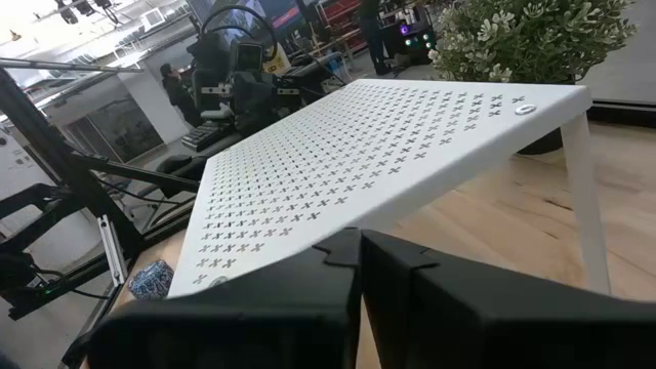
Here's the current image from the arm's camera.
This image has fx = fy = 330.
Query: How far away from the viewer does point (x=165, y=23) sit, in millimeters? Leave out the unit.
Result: 3568
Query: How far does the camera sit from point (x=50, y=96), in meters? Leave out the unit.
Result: 3.284
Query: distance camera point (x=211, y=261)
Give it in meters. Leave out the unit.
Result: 0.171
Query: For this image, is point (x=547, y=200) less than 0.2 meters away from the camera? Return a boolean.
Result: False
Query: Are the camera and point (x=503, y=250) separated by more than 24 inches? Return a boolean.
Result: False
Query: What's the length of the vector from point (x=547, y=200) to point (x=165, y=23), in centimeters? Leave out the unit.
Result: 420.0
